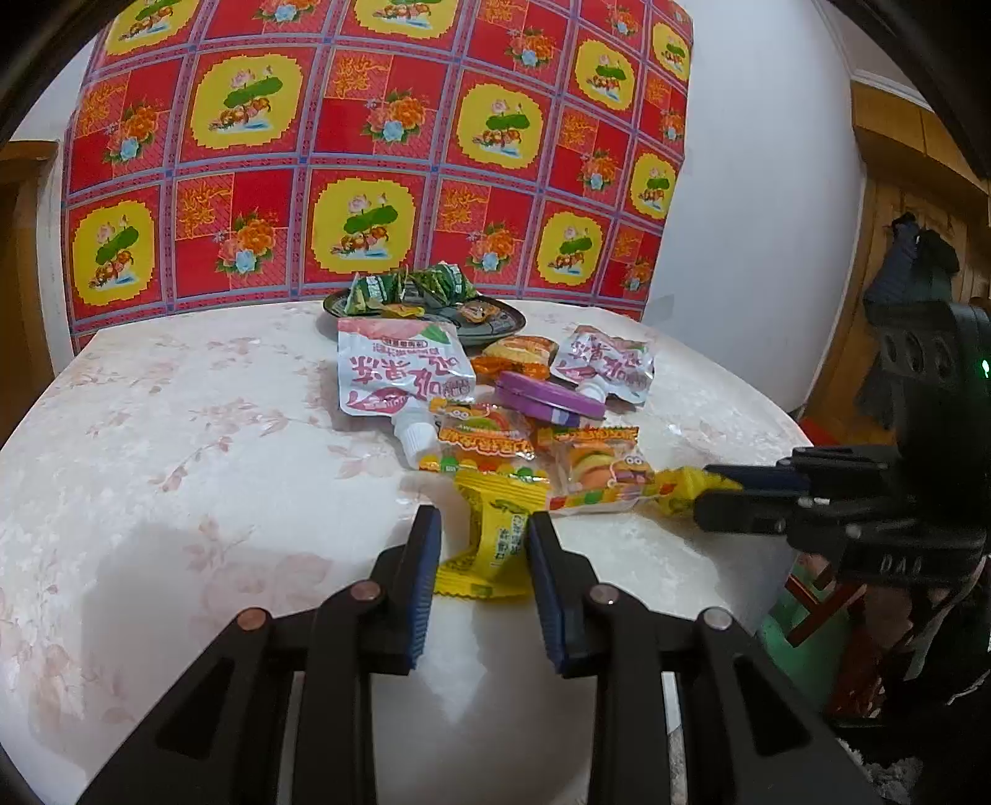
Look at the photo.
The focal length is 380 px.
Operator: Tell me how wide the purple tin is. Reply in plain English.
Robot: In reality, the purple tin is 1.8 cm wide.
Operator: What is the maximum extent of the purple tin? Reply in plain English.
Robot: Based on the photo, the length of the purple tin is estimated at 5.4 cm.
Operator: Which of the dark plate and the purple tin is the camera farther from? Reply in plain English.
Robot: Between the dark plate and the purple tin, the more distant from the lens is the dark plate.
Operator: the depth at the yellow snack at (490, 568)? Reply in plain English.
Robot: The estimated depth of the yellow snack at (490, 568) from the camera is 11.1 cm.
